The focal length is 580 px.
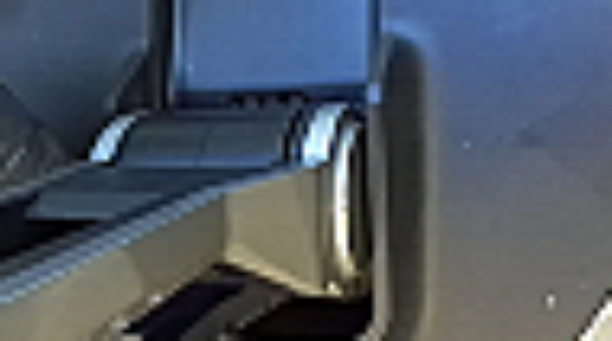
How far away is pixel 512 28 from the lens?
1.255 feet

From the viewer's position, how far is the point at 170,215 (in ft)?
0.760

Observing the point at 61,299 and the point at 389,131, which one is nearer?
the point at 61,299

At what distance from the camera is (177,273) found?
232mm

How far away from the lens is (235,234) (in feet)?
0.912

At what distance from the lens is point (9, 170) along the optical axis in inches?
13.33

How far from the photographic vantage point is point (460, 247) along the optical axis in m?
0.395

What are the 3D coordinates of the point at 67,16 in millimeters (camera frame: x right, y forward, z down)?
(-214, 529, -140)

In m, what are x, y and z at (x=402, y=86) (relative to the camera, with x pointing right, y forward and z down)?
(0.068, 0.405, -0.059)

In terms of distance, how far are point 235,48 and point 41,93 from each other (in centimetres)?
19.9

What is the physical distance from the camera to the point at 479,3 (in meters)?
0.389

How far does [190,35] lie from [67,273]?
353 mm

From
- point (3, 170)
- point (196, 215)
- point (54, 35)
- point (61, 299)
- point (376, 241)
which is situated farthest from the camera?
point (54, 35)

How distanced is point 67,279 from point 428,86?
28.5 cm

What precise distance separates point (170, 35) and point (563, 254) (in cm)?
35.8

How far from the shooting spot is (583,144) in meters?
0.371

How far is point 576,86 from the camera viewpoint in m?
0.371

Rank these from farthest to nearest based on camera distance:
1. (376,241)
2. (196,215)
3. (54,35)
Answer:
(54,35) → (376,241) → (196,215)

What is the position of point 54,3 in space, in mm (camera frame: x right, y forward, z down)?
(-228, 532, -153)

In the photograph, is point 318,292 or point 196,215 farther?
point 318,292

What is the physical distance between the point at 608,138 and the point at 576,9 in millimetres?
87

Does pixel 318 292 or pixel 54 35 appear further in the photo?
pixel 54 35

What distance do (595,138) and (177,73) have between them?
0.333 metres
